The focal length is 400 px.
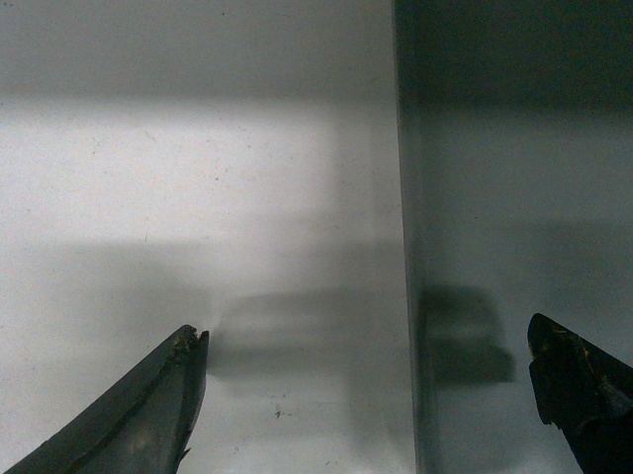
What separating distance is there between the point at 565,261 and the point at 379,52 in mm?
84

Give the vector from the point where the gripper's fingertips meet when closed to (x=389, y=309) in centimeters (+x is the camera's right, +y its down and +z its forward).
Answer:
(0.9, -0.5, 1.1)

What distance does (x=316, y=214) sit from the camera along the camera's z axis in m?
0.114

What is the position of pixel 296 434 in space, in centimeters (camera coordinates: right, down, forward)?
(-0.8, 5.1, 10.6)

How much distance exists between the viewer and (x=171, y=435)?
0.082 m

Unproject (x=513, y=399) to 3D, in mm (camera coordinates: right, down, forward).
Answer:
(51, 43, 108)

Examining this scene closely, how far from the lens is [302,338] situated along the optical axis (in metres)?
0.108

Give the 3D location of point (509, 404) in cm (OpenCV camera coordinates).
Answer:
(5.0, 4.4, 10.8)

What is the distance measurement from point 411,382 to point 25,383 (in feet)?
0.334

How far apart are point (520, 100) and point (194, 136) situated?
0.324 ft

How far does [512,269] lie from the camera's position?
11.4cm

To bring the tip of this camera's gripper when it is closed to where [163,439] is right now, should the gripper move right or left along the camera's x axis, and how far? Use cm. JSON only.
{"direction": "left", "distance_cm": 4.2}

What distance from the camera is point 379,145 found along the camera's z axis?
0.118m

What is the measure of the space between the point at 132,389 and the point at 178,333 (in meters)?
0.017

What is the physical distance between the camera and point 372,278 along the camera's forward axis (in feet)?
0.368

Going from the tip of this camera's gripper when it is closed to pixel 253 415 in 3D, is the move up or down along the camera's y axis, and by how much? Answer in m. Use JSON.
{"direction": "down", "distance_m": 0.023}

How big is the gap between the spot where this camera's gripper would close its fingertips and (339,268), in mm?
21

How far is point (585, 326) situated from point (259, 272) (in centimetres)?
9.5

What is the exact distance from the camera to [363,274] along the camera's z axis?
112 mm

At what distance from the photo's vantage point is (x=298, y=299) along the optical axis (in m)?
0.110

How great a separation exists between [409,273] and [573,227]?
5.2 centimetres

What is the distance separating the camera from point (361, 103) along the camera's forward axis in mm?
120
